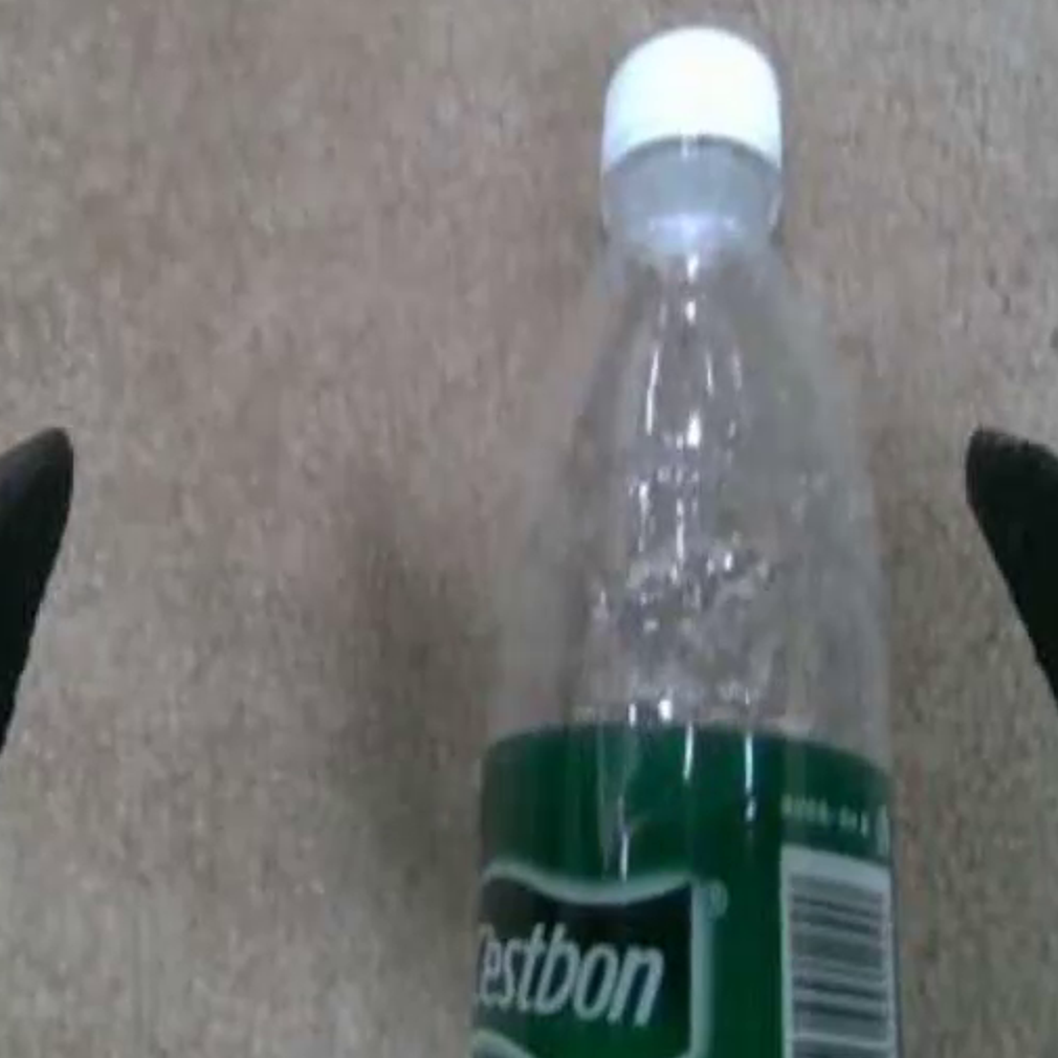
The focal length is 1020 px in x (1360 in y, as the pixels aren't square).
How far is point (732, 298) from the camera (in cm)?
14.8
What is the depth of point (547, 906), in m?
0.13
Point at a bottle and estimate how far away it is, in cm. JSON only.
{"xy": [688, 832], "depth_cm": 12.2}
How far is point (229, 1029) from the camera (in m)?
0.17
